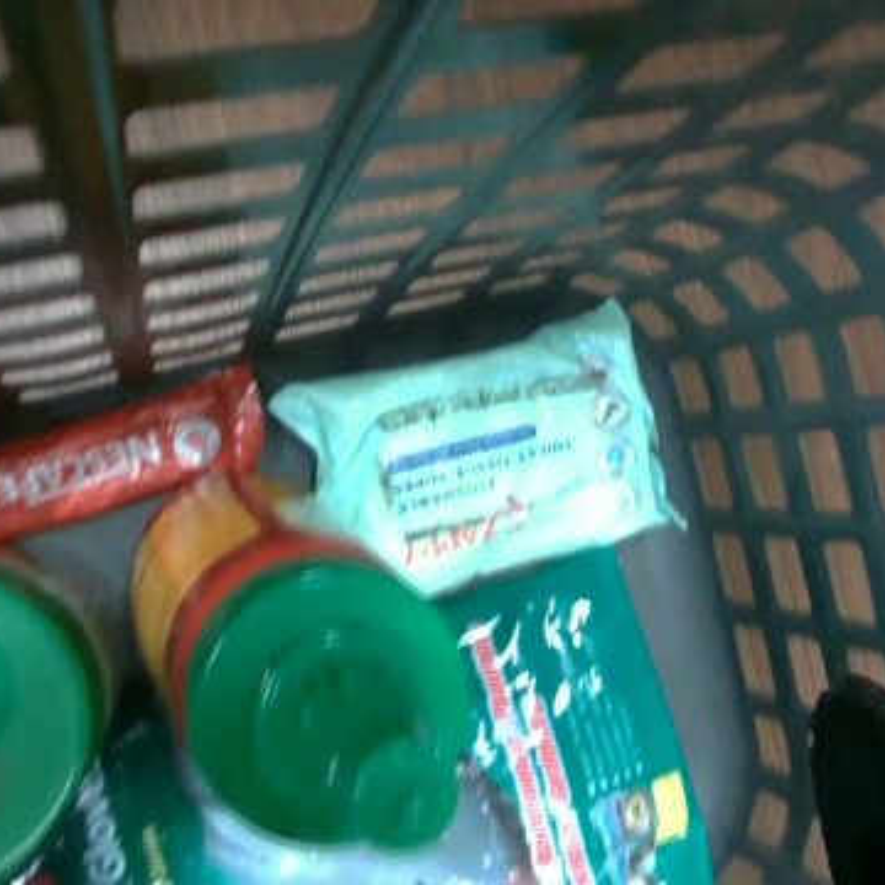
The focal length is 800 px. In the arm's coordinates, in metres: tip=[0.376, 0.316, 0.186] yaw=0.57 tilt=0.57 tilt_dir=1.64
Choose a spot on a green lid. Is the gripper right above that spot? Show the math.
Green lid: at (330, 689)
Going straight down, the gripper lands at: (322, 652)
Gap right in the picture ≈ 0.000 m
Gap up in the picture ≈ -0.005 m
Picture right, in the arm's axes = (cos(yaw), sin(yaw)) = (cos(0.57), sin(0.57)) = (0.842, 0.540)
Picture up, in the arm's axes = (-sin(yaw), cos(yaw)) = (-0.540, 0.842)
Move = gap right × picture right + gap up × picture up = 0.000 × (0.842, 0.540) + (-0.005) × (-0.540, 0.842) = (0.003, -0.004) m
Goal = tip + move = (0.376, 0.316) + (0.003, -0.004) = (0.379, 0.312) m
Length of the move = √(0.003² + (-0.004)²) = 0.005 m
Lined up (within 0.02 m)? 0.005 < 0.02, so yes
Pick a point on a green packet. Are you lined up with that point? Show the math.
Green packet: at (576, 753)
Going straight down, the gripper lands at: (322, 652)
Gap right in the picture ≈ 0.105 m
Gap up in the picture ≈ -0.060 m
Picture right, in the arm's axes = (cos(yaw), sin(yaw)) = (cos(0.57), sin(0.57)) = (0.842, 0.540)
Picture up, in the arm's axes = (-sin(yaw), cos(yaw)) = (-0.540, 0.842)
Move = gap right × picture right + gap up × picture up = 0.105 × (0.842, 0.540) + (-0.060) × (-0.540, 0.842) = (0.121, 0.006) m
Goal = tip + move = (0.376, 0.316) + (0.121, 0.006) = (0.497, 0.322) m
Length of the move = √(0.121² + 0.006²) = 0.121 m
Lined up (within 0.02 m)? 0.121 ≥ 0.02, so no
